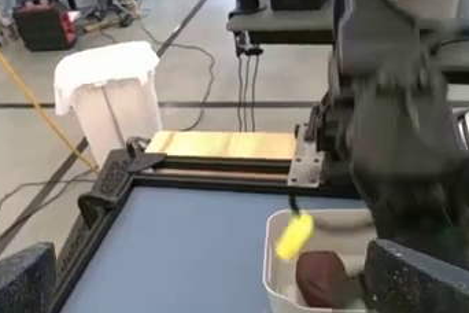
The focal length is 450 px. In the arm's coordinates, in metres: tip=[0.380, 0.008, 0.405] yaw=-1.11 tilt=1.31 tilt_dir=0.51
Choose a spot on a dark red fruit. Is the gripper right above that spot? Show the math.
Dark red fruit: pixel (322, 279)
Going straight down, the gripper lands: below the image
Error right in the image: about 0.094 m
Error up in the image: about 0.281 m
Image right, in the arm's axes = (cos(yaw), sin(yaw)) = (cos(-1.11), sin(-1.11)) = (0.445, -0.896)
Image up, in the arm's axes = (-sin(yaw), cos(yaw)) = (0.896, 0.445)
Move = error right * image right + error up * image up = 0.094 * (0.445, -0.896) + 0.281 * (0.896, 0.445) = (0.294, 0.041) m
Goal = tip + move = (0.380, 0.008) + (0.294, 0.041) = (0.674, 0.049) m
Distance to move = sqrt(0.294^2 + 0.041^2) = 0.297 m
Lined up (within 0.02 m)? 0.297 >= 0.02, so no
